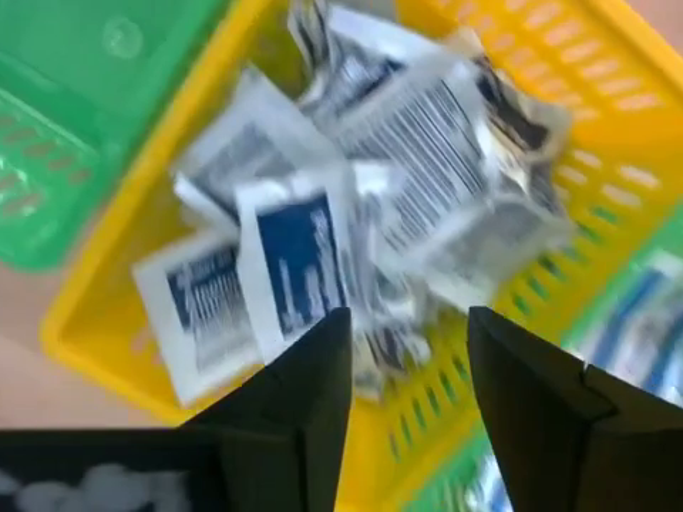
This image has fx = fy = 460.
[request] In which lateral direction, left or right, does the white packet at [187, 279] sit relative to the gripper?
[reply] left
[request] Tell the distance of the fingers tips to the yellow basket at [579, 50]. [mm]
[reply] 86mm
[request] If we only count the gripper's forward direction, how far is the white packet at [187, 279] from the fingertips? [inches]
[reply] 0.5in
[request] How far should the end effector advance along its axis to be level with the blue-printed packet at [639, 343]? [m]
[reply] 0.047m
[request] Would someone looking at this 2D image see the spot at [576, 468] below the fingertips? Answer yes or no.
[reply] yes
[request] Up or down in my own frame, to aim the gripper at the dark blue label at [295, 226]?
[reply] up
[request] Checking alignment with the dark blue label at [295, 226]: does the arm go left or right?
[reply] left
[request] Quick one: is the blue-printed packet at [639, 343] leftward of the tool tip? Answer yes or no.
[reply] no
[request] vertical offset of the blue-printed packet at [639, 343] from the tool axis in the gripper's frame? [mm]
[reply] 31mm down
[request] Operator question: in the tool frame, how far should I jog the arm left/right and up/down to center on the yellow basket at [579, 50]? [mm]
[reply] 43mm right, 64mm up
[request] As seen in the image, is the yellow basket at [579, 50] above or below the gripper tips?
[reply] above
